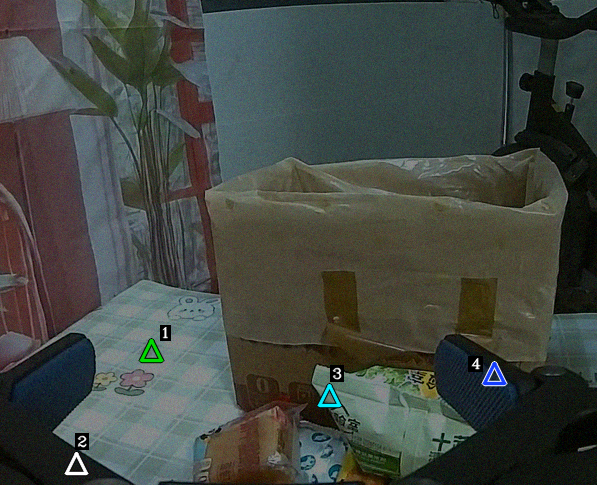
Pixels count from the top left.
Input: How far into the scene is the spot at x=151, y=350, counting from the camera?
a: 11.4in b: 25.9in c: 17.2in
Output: b
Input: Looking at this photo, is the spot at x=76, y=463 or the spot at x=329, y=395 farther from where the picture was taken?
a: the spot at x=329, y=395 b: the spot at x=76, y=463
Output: a
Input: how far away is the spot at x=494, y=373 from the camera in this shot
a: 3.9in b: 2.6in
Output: a
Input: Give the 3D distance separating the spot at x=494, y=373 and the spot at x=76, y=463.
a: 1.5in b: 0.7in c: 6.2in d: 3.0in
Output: d
